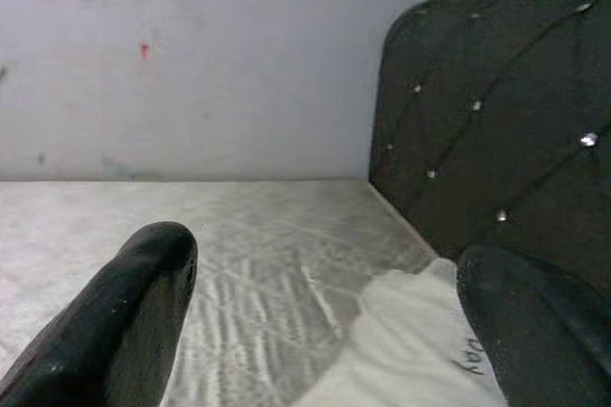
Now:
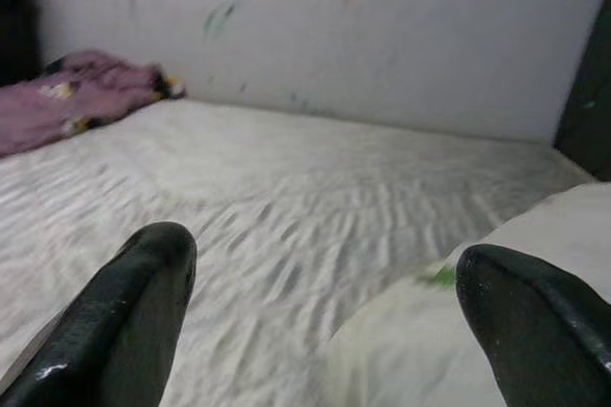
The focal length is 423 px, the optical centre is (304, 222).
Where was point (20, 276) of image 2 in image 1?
out of view
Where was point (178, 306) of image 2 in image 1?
on the gripper
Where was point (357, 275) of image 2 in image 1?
out of view
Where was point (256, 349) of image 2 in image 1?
out of view
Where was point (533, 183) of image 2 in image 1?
[354, 235]
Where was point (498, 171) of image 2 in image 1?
[323, 227]
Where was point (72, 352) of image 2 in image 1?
on the gripper
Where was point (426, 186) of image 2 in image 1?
[256, 268]
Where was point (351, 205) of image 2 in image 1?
hidden
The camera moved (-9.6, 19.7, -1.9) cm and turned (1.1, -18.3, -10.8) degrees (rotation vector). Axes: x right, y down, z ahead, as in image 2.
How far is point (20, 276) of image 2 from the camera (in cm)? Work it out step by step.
Same point in image 1: out of view, so can't triangulate
Depth ≈ 49.8 cm
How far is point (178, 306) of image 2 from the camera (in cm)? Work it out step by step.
Same point in image 1: it moves with the camera, so can't triangulate
Depth ≈ 9.3 cm
